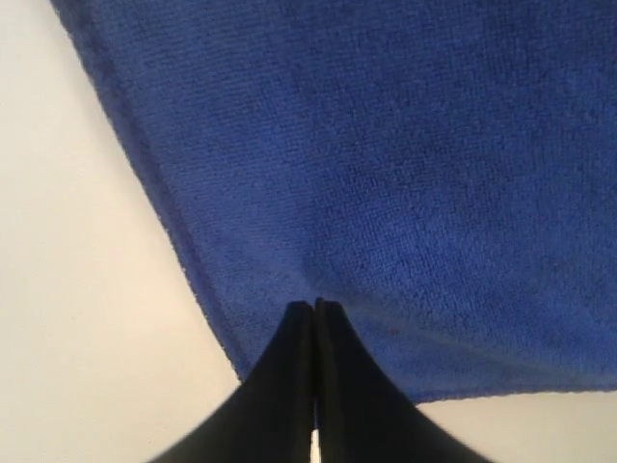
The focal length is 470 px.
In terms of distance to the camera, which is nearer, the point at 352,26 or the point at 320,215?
the point at 352,26

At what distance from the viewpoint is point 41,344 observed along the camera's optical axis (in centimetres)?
15.5

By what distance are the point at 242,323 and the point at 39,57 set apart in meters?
0.090

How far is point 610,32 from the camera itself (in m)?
0.103

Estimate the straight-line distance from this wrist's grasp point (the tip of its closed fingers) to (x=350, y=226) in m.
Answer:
0.030

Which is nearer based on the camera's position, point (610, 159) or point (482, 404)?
point (610, 159)

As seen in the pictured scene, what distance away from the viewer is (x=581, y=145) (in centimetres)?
11.7

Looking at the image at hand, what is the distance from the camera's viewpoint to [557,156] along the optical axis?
0.389 feet

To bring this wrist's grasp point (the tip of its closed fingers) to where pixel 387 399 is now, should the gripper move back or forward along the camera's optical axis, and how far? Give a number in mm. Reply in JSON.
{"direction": "back", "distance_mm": 45}

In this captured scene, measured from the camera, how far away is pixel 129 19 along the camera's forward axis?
10.3 cm

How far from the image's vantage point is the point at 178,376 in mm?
163

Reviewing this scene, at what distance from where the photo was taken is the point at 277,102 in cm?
11.2

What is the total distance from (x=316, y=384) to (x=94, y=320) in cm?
8.9

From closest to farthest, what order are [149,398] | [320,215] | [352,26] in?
[352,26]
[320,215]
[149,398]

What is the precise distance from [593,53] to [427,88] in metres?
0.036

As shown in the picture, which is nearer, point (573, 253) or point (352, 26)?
point (352, 26)

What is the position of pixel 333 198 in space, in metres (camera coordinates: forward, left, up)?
(0.124, -0.007, 0.003)

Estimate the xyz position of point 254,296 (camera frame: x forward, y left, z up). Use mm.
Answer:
(142, 16, -26)

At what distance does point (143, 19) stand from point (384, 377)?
0.087 m

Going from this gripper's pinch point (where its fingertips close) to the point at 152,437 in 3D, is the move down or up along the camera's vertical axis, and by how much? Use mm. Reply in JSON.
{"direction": "down", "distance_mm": 53}

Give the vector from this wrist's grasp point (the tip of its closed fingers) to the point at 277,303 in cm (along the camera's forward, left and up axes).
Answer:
(2.3, 1.1, 0.4)

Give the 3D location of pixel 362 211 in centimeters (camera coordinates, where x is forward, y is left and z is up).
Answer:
(12.5, -1.5, 0.0)

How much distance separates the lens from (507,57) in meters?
0.106

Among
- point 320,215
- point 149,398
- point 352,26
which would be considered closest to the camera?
point 352,26

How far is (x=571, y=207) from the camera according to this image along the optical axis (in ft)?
0.412

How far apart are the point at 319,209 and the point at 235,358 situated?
0.204ft

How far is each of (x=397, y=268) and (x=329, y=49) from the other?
2.42 inches
